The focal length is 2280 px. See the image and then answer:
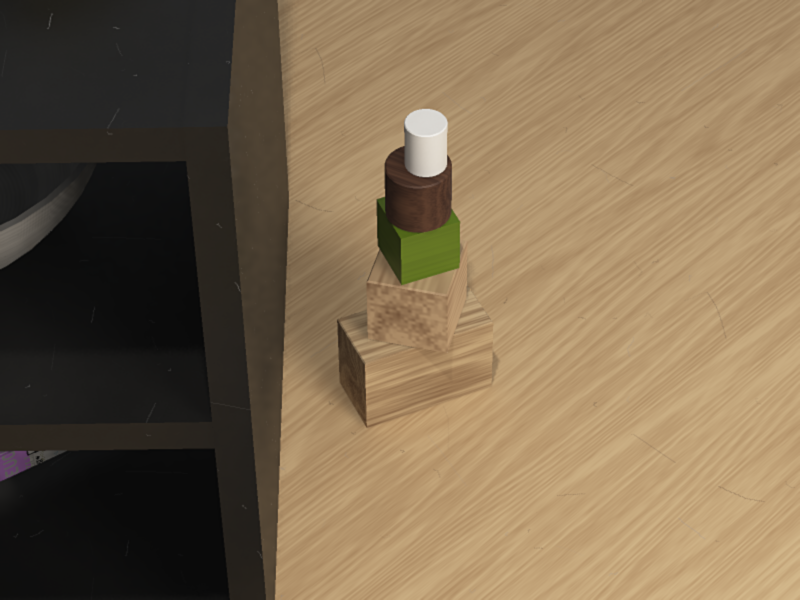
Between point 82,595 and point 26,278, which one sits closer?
point 26,278

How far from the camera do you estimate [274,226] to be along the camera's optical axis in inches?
40.35

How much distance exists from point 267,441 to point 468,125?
1.040ft

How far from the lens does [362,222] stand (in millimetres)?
1156

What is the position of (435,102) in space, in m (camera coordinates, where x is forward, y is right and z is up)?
(1.223, 0.019, 0.106)

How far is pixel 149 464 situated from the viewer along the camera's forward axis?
3.354ft

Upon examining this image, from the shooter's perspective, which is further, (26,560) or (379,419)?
(379,419)

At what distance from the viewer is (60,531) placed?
3.265ft

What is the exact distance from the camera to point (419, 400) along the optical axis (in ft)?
3.473

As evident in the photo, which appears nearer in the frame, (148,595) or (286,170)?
(148,595)

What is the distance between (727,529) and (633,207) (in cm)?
21.4

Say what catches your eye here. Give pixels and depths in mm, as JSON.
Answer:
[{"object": "cylinder", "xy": [425, 142], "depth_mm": 962}]

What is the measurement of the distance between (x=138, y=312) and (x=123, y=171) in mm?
84

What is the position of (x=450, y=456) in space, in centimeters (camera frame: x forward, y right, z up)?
(104.3, 2.3, -7.2)

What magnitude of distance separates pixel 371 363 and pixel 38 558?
0.171 m

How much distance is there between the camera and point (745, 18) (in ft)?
4.175

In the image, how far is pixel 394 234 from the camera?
39.21 inches

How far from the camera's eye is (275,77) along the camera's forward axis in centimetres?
105.2
